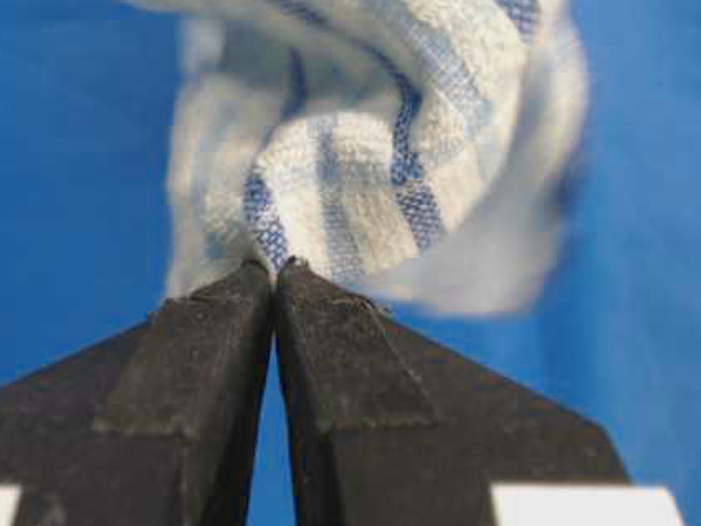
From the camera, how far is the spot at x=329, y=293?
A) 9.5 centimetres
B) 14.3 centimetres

B

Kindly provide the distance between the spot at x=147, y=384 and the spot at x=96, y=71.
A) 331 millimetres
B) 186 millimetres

A

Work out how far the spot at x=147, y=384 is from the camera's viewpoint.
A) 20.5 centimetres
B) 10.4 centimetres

B

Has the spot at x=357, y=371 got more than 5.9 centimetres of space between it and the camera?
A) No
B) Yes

B

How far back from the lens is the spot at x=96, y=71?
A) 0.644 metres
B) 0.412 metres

B

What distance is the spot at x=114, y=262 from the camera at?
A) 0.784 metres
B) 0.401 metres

B

